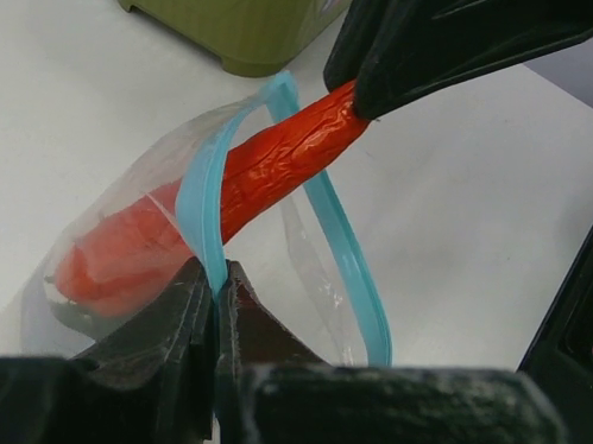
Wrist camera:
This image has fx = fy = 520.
The distance from the camera to the surface at <146, 360> is 7.5cm.
Measured point to point, the surface at <574, 407> and the surface at <407, 175> are 24.1cm apart.
The distance between the lens and the surface at <407, 175> is 53.1cm.
Ranking the surface at <54, 25> and the surface at <574, 407> by depth, the farther comes out as the surface at <54, 25>.
